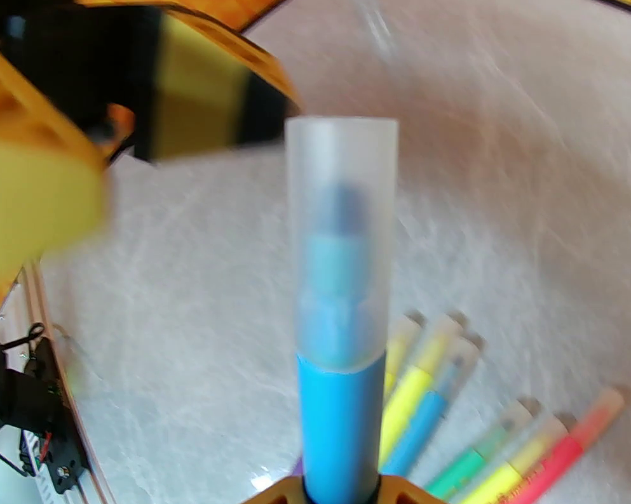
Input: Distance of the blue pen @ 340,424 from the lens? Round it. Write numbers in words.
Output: Seven centimetres.
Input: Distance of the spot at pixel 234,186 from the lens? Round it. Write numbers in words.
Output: Forty centimetres.
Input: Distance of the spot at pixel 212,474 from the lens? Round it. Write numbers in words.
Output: Twenty-seven centimetres.
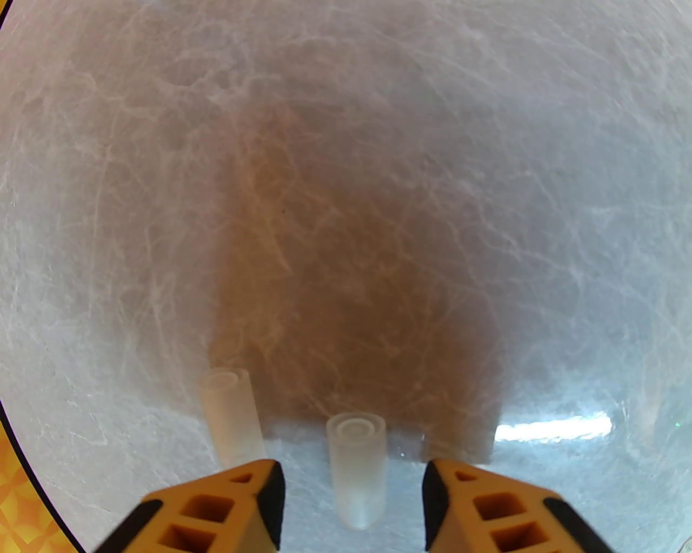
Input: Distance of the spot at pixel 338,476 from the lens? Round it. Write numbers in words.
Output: Nine centimetres.
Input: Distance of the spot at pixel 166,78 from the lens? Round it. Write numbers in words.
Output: Eight centimetres.
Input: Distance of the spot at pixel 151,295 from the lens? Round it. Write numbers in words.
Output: Ten centimetres.
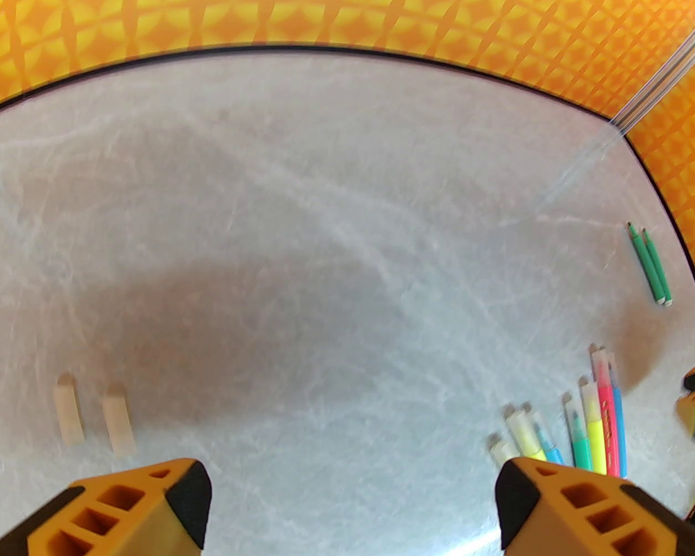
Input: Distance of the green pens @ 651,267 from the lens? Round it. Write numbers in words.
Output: Thirty-seven centimetres.
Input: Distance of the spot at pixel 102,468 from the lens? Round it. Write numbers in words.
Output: Sixteen centimetres.
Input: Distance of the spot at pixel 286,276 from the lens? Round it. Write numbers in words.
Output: Twenty-four centimetres.
